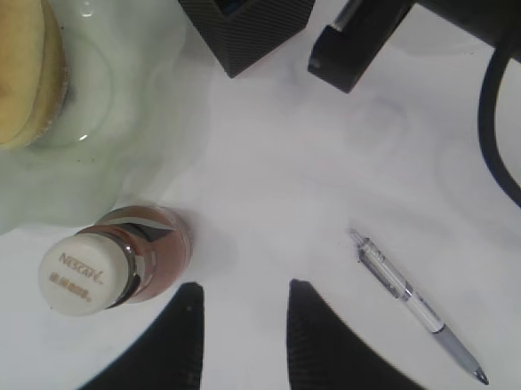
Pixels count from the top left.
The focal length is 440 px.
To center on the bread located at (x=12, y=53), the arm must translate left.
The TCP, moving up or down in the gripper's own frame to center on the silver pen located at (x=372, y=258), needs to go 8.5 centimetres down.
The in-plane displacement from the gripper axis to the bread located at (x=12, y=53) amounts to 14.2 centimetres to the left and 5.9 centimetres up.
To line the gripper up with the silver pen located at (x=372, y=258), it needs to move 9.7 centimetres to the right.
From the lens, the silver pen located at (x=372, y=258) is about 32.5 centimetres away.
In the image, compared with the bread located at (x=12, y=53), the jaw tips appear lower.
